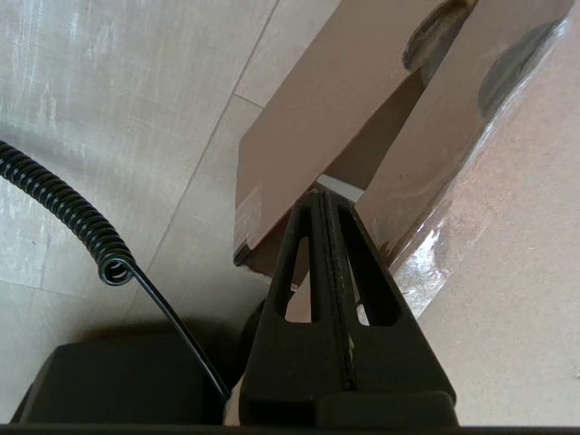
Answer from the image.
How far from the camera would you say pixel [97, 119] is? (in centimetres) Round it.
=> Depth: 29 centimetres.
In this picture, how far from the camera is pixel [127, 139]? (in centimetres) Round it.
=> 31 centimetres.
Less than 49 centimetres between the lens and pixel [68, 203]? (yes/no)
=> Yes
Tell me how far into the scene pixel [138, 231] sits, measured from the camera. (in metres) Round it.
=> It's about 0.38 metres away.
